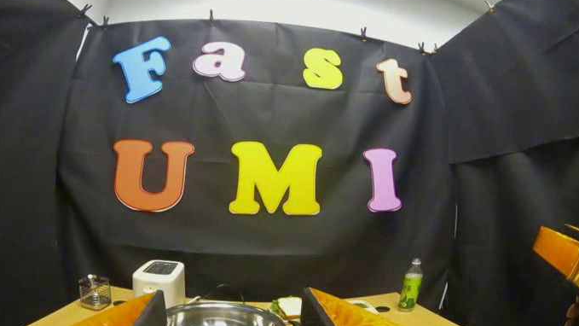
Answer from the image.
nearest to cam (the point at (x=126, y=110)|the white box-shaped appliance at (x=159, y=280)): white box-shaped appliance at (x=159, y=280)
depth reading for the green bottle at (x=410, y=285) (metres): 0.697
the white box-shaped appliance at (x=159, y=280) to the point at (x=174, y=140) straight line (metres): 0.592
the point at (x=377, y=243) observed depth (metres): 1.007
